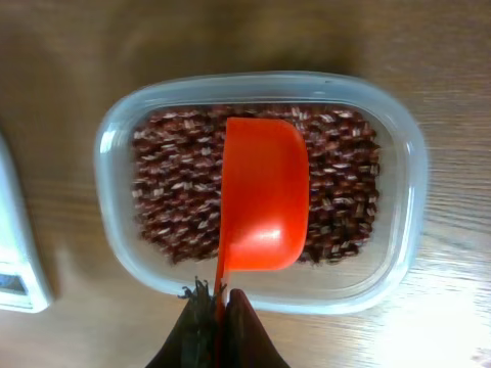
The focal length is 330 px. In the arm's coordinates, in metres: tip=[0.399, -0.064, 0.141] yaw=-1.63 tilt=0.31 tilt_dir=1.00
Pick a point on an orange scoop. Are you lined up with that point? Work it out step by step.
Orange scoop: pixel (264, 205)
Spot straight below the gripper: (282, 177)
Error right in the picture ≈ 0.008 m (measured in the arm's xy plane; from this camera angle, the point appears left of the landing spot)
Error up in the picture ≈ 0.027 m (measured in the arm's xy plane; from this camera angle, the point appears below the landing spot)
Picture right, in the arm's axes = (cos(yaw), sin(yaw)) = (cos(-1.63), sin(-1.63)) = (-0.059, -0.998)
Picture up, in the arm's axes = (-sin(yaw), cos(yaw)) = (0.998, -0.059)
Move = error right × picture right + error up × picture up = 0.008 × (-0.059, -0.998) + 0.027 × (0.998, -0.059) = (0.026, -0.010) m
New position = tip + move = (0.399, -0.064) + (0.026, -0.010) = (0.425, -0.074) m
Length of the move = √(0.026² + (-0.010)²) = 0.028 m
Lined up (within 0.02 m)? 0.028 ≥ 0.02, so no
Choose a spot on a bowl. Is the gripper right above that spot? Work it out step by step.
Bowl: pixel (340, 289)
Spot straight below the gripper: (282, 177)
Error right in the picture ≈ 0.039 m
Error up in the picture ≈ -0.040 m
Picture right, in the arm's axes = (cos(yaw), sin(yaw)) = (cos(-1.63), sin(-1.63)) = (-0.059, -0.998)
Picture up, in the arm's axes = (-sin(yaw), cos(yaw)) = (0.998, -0.059)
Move = error right × picture right + error up × picture up = 0.039 × (-0.059, -0.998) + (-0.040) × (0.998, -0.059) = (-0.042, -0.037) m
New position = tip + move = (0.399, -0.064) + (-0.042, -0.037) = (0.357, -0.101) m
Length of the move = √((-0.042)² + (-0.037)²) = 0.056 m
Lined up (within 0.02 m)? 0.056 ≥ 0.02, so no
